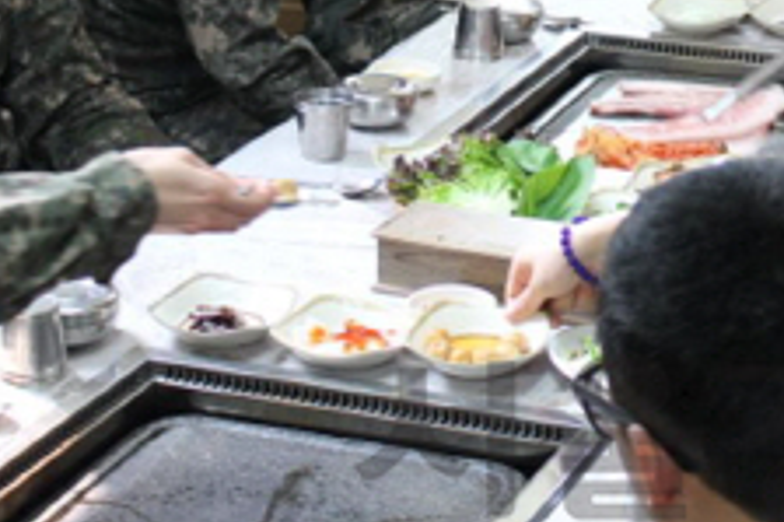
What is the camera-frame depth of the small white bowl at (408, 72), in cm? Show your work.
Opposite edges: (374, 62), (438, 86)
Real span across the line of sight ≈ 9.0 cm
Span in the image = √((438 - 374)² + (86 - 62)²) = 68 px
Focal length ≈ 2330 px
Distance = focal length · real span / span in the image = 2330 · 9.0 / 68 = 308.4 cm
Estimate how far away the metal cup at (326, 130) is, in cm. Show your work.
Opposite edges: (323, 87), (323, 163)
Real span across the line of sight ≈ 9.1 cm
Span in the image = 163 - 87 = 76 px
Distance = focal length · real span / span in the image = 2330 · 9.1 / 76 = 279.0 cm
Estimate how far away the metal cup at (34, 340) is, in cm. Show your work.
Opposite edges: (43, 296), (43, 385)
Real span across the line of sight ≈ 8.3 cm
Span in the image = 385 - 296 = 89 px
Distance = focal length · real span / span in the image = 2330 · 8.3 / 89 = 217.3 cm
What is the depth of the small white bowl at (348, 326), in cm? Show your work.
Opposite edges: (270, 332), (406, 337)
Real span across the line of sight ≈ 13.5 cm
Span in the image = √((406 - 270)² + (337 - 332)²) = 136 px
Distance = focal length · real span / span in the image = 2330 · 13.5 / 136 = 231.3 cm
